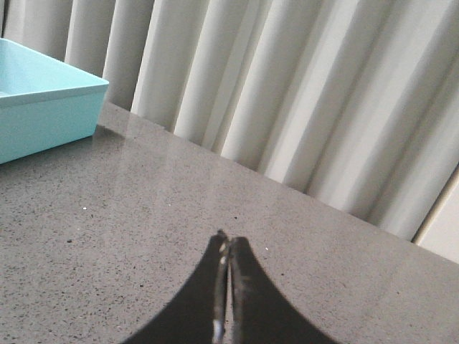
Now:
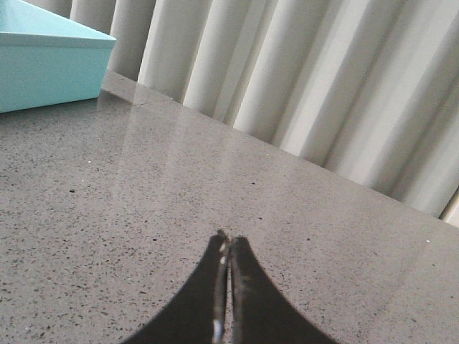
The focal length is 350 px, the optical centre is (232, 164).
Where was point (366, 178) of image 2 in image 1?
[345, 202]
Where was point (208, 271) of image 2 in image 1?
on the gripper
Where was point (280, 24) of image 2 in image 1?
[262, 62]
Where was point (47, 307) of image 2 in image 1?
out of view
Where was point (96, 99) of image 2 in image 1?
[91, 137]
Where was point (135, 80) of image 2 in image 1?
[128, 110]
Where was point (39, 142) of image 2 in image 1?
[39, 191]
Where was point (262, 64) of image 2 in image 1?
[246, 98]
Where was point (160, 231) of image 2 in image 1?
[146, 276]
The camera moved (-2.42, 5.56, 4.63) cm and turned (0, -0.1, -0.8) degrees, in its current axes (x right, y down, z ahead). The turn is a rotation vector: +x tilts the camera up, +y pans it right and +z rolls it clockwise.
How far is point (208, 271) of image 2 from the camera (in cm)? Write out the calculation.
Match in image 1: it moves with the camera, so can't triangulate
Estimated depth ≈ 8.7 cm
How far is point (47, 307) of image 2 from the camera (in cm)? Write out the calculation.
Match in image 1: out of view, so can't triangulate
Estimated depth ≈ 22.2 cm
